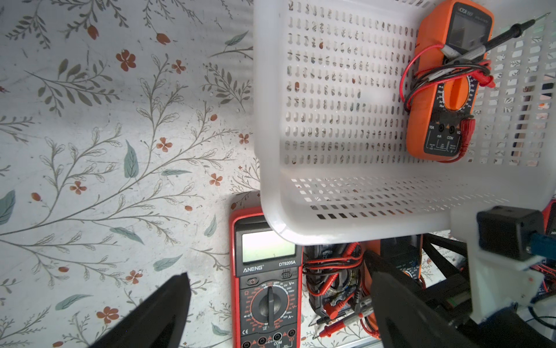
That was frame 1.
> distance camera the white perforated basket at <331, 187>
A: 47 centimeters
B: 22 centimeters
B
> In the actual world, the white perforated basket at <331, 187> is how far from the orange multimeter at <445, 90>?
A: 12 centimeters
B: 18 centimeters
B
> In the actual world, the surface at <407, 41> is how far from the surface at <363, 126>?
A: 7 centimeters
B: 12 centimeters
B
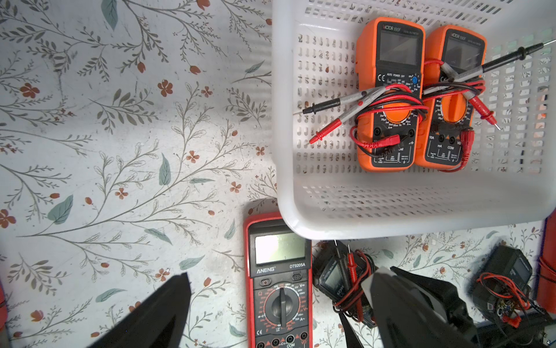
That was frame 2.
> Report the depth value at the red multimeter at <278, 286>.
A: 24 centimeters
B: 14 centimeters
A
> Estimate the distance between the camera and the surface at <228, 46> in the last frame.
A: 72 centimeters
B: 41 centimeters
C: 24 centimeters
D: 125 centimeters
C
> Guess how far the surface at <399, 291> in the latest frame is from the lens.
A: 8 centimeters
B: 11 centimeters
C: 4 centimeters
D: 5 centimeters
A
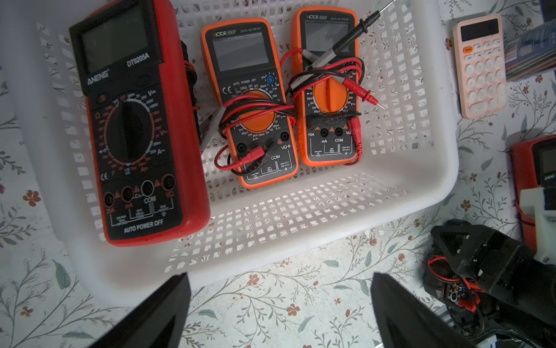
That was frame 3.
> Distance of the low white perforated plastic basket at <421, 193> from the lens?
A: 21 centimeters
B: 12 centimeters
A
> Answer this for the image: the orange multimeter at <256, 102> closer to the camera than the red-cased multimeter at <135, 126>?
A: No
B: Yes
A
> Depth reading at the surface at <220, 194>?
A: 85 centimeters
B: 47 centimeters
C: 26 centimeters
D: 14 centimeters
C
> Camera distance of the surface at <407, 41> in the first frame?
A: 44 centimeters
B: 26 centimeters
B
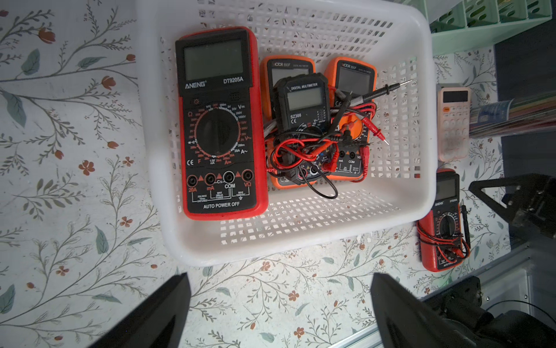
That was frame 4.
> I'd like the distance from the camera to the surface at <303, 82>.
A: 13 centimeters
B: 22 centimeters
B
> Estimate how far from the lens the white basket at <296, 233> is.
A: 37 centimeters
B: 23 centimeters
B
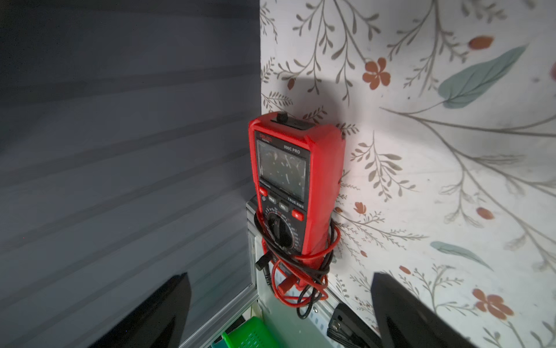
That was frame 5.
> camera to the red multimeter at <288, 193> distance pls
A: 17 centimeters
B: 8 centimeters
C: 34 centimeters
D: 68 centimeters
A
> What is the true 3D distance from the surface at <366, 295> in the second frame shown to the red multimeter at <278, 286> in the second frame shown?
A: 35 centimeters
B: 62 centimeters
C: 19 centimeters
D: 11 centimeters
D
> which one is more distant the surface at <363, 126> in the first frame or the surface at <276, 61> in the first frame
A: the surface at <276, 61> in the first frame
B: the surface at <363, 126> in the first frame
B
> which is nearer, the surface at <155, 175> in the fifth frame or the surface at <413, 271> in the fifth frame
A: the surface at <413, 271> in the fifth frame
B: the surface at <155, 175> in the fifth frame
A
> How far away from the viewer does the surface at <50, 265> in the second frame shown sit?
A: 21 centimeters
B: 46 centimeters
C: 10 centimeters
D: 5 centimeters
A
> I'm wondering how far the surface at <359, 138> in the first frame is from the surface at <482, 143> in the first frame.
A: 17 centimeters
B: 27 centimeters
A
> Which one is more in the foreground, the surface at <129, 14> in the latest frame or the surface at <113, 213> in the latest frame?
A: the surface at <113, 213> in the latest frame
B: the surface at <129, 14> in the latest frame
B
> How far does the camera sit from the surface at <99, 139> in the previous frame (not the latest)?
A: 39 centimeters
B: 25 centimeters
B
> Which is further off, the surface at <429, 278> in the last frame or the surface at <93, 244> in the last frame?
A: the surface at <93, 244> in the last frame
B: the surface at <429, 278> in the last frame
A
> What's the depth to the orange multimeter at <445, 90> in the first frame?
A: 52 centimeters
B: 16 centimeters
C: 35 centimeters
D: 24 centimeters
D
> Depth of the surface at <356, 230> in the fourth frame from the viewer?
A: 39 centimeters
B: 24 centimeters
B
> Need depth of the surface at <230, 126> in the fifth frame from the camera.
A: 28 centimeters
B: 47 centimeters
A
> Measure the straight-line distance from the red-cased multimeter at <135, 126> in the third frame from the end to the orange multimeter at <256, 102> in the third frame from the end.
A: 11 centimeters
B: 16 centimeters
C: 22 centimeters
A
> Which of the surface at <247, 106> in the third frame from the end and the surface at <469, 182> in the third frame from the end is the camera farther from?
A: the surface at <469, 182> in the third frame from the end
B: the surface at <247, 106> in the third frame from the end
A
